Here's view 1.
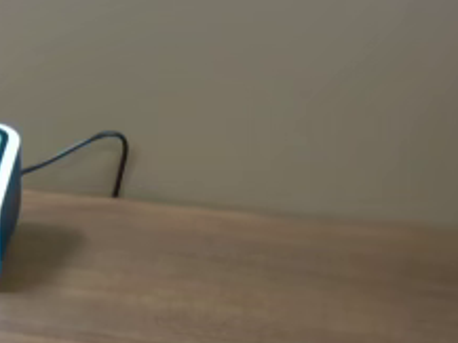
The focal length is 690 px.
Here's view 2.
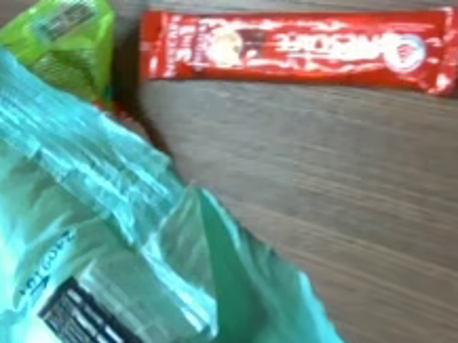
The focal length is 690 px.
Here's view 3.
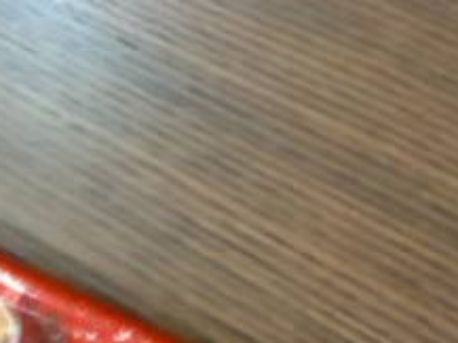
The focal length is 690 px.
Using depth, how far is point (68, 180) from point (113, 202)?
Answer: 12 mm
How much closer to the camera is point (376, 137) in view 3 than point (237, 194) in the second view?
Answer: 187 mm
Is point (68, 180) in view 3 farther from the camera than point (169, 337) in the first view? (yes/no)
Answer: no
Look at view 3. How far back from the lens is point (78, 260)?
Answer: 152 mm
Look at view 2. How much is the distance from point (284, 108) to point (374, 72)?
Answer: 44 mm
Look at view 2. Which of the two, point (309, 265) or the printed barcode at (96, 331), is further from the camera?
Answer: point (309, 265)
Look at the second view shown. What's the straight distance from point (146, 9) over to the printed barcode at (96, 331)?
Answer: 312 mm
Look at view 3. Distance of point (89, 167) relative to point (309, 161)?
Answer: 48 mm
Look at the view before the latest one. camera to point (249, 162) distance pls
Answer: 326 mm
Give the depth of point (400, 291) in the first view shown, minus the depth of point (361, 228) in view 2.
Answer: 226 mm
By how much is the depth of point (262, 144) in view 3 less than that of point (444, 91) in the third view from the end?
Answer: 448 mm
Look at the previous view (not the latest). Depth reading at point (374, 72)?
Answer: 300 mm
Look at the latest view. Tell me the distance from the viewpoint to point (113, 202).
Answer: 151 mm
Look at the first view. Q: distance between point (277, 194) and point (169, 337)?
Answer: 230 mm
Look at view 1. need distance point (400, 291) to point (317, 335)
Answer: 97 mm
